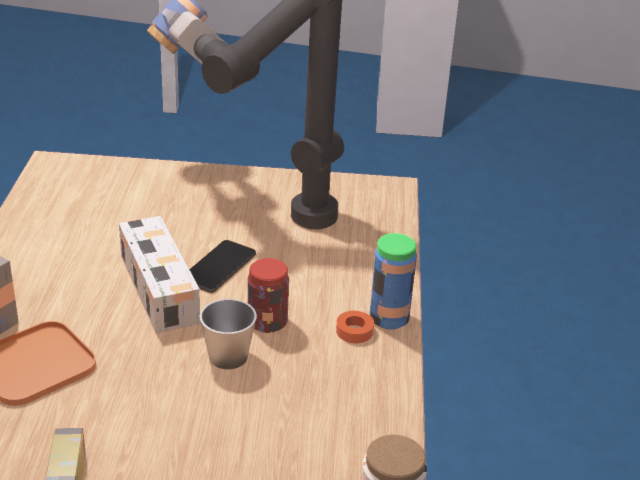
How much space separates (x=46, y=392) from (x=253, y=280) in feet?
1.137

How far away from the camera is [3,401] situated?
149.5cm

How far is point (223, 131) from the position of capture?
405.7 centimetres

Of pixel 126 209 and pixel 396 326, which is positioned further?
pixel 126 209

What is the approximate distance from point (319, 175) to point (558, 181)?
2.174m

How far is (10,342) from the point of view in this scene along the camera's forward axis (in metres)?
1.605

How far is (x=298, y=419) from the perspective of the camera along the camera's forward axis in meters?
1.498

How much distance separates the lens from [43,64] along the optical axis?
4.487 meters

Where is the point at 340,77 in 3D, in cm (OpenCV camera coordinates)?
(8.8, -70.0, 451.4)

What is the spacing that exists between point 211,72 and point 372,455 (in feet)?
2.368

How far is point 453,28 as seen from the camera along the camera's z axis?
3842 millimetres

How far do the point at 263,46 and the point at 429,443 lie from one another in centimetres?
135.3

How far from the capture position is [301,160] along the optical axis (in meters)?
1.850

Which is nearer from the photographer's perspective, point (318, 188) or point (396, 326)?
point (396, 326)

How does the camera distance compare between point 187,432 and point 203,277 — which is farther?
point 203,277

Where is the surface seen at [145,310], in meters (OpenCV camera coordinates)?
(-0.281, 0.114, 1.689)

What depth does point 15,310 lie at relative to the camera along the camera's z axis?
1.633 m

